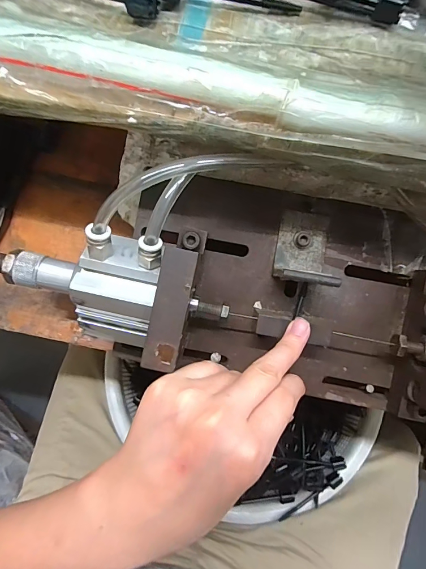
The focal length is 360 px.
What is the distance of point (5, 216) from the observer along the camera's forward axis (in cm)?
30.7

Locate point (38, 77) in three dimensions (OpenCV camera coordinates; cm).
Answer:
(-9.5, -11.2, 18.5)

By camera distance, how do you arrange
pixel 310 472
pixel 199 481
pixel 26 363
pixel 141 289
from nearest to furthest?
1. pixel 199 481
2. pixel 141 289
3. pixel 310 472
4. pixel 26 363

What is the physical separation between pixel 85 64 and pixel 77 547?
0.245 metres

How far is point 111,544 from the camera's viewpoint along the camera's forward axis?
178mm

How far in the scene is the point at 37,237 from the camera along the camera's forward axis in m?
0.316

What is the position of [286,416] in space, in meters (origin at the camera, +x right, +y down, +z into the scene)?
(0.039, 0.069, 0.192)

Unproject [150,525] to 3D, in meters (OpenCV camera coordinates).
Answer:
(-0.030, 0.116, 0.175)

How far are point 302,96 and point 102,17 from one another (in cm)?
13.1

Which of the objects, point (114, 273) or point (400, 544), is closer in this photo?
point (114, 273)

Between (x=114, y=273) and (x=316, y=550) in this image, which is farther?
(x=316, y=550)

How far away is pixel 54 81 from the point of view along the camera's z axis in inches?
7.29

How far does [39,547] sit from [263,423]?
0.452 ft

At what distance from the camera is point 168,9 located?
0.675ft

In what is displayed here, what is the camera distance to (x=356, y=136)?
0.181m

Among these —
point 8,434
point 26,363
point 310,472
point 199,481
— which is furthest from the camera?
point 26,363

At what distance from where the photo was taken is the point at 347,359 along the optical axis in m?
0.270

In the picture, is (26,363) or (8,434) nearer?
(8,434)

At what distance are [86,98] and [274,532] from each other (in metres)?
0.459

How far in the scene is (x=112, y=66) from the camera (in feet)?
0.583

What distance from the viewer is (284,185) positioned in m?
0.280

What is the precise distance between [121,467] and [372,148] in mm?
209

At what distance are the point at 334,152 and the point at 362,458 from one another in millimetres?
403
